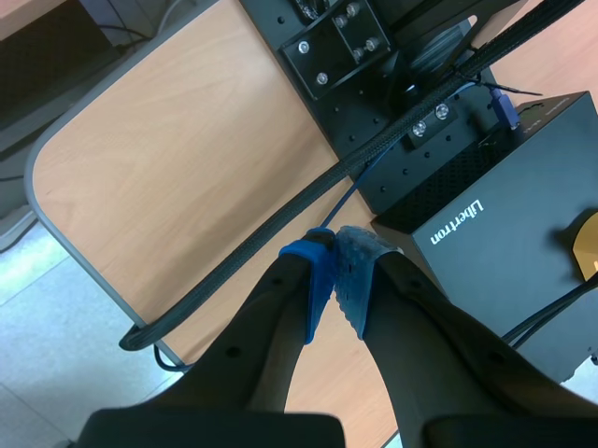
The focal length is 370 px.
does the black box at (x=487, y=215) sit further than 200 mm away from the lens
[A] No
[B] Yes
[B] Yes
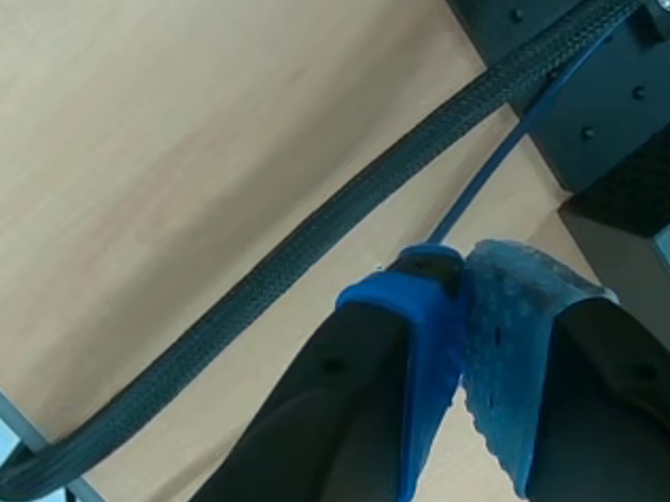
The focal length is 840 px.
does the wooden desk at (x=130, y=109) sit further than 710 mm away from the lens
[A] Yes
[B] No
[B] No
